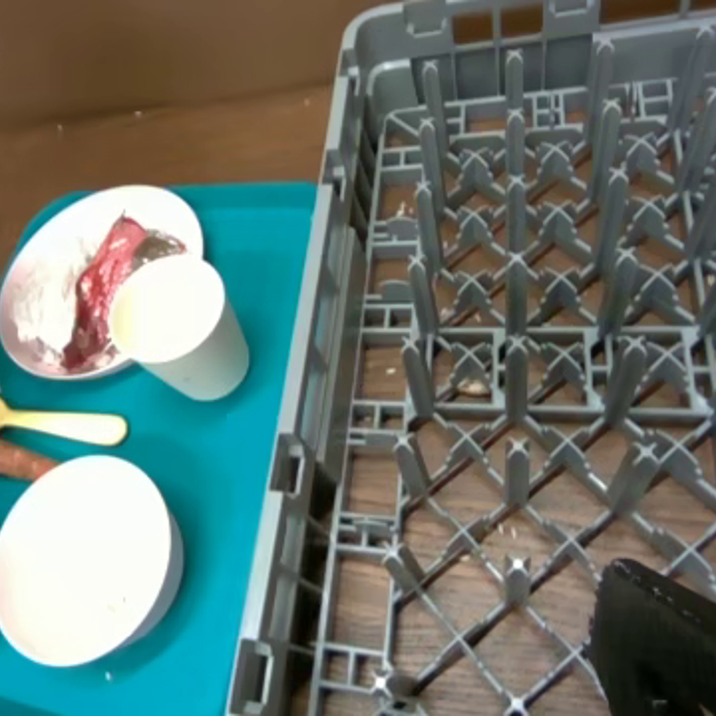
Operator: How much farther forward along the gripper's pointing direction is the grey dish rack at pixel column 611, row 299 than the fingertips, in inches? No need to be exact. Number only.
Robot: 11
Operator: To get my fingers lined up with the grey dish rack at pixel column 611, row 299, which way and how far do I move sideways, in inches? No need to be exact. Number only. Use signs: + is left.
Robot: -7
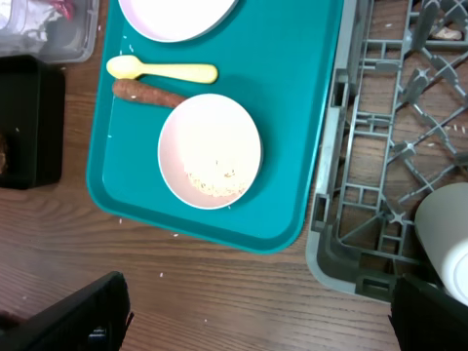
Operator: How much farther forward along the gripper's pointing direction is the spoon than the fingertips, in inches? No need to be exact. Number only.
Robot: 13
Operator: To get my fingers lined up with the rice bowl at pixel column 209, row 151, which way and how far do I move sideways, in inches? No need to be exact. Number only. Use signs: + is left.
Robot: +2
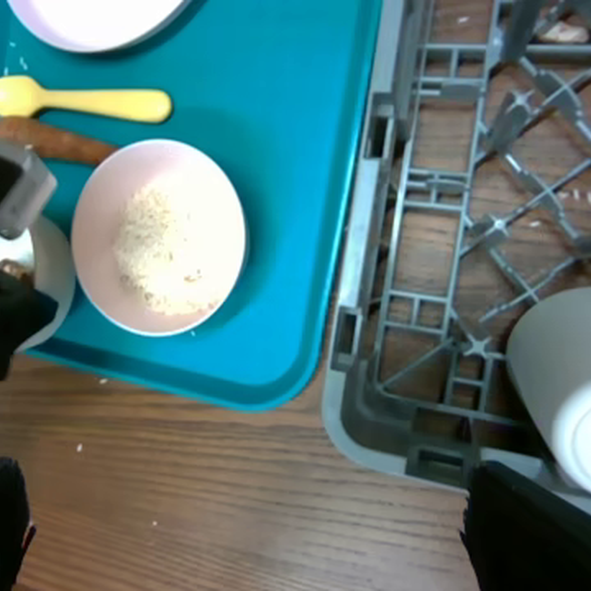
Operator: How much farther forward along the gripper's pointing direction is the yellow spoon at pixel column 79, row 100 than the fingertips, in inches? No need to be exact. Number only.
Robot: 13
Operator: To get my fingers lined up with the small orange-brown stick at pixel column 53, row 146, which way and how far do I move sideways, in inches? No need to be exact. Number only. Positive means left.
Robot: +5
